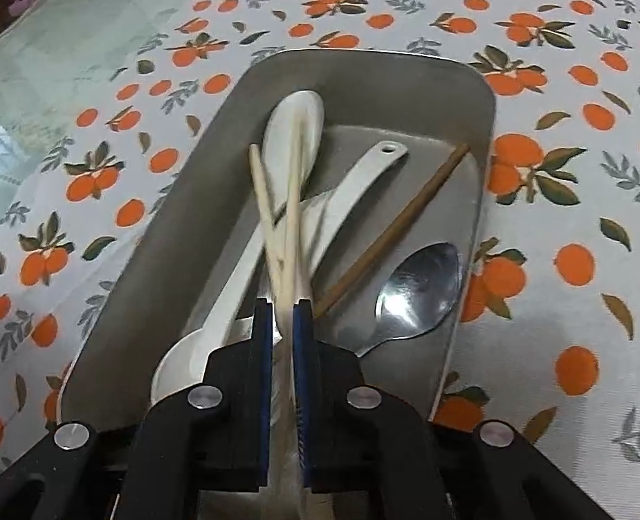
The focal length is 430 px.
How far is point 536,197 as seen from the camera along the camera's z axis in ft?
0.630

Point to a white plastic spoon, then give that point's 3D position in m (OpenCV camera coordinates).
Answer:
[302, 115], at (-0.008, -0.074, 0.213)

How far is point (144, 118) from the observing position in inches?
11.24

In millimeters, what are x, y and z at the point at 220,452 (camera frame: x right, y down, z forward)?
(-17, 35, 70)

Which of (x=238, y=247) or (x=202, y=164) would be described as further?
(x=238, y=247)

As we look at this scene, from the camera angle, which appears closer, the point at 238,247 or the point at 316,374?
the point at 316,374

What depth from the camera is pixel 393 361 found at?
0.559ft

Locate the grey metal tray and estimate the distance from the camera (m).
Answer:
(421, 87), 0.190 m

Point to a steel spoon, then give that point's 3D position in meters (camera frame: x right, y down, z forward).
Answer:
(421, 282), at (0.040, 0.010, 0.167)

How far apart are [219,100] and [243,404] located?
24.5 cm

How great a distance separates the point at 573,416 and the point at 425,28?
0.263 meters

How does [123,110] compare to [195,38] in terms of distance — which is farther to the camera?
[195,38]

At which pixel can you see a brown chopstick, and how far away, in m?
(400, 224), 0.192 m

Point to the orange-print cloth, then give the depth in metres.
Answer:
[593, 18], 0.247 metres

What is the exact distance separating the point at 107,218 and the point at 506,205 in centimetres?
23.0

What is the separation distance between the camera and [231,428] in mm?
76

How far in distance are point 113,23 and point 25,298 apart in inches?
14.40

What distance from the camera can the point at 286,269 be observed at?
173mm

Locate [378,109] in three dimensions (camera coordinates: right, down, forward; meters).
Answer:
(0.032, -0.078, 0.214)

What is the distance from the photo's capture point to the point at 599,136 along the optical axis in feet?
0.654

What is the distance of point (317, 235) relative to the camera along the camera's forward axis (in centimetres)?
17.9

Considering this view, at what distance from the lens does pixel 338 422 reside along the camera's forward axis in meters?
0.080
